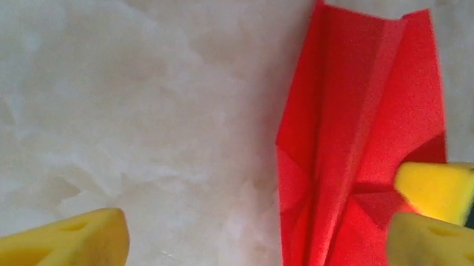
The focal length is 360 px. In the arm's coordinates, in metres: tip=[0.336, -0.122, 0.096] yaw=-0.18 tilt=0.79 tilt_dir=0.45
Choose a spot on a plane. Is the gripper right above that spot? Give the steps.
Plane: at (353, 140)
Spot straight below the gripper: (140, 172)
Gap right in the image ≈ 0.097 m
Gap up in the image ≈ 0.010 m
Image right, in the arm's axes = (cos(yaw), sin(yaw)) = (cos(-0.18), sin(-0.18)) = (0.984, -0.179)
Image up, in the arm's axes = (-sin(yaw), cos(yaw)) = (0.179, 0.984)
Move = gap right × image right + gap up × image up = 0.097 × (0.984, -0.179) + 0.010 × (0.179, 0.984) = (0.097, -0.008) m
Goal = tip + move = (0.336, -0.122) + (0.097, -0.008) = (0.433, -0.130) m
Distance to move = √(0.097² + (-0.008)²) = 0.097 m
Lined up (within 0.02 m)? 0.097 ≥ 0.02, so no
